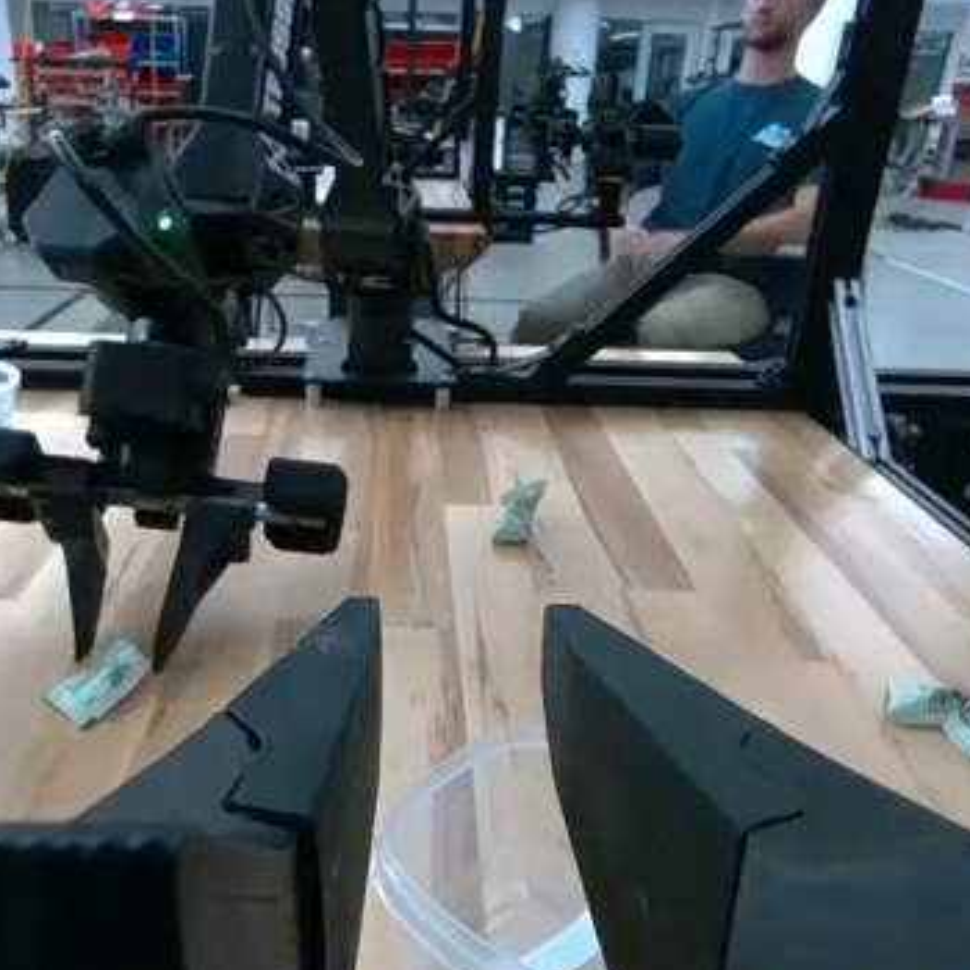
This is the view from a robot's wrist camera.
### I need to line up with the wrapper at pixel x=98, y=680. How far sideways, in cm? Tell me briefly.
About 14.0 centimeters to the left.

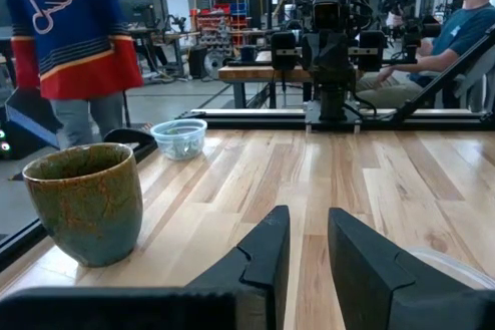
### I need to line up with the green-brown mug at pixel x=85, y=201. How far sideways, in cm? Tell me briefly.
About 19.2 centimeters to the left.

